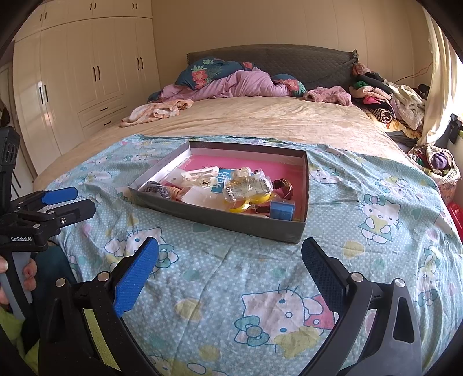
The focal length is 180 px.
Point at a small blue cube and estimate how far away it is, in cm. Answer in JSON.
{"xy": [280, 210], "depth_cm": 21.2}
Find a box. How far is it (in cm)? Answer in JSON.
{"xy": [278, 162], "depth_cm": 39.7}
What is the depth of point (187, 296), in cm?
17.8
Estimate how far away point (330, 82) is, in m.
1.44
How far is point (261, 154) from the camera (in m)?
0.41
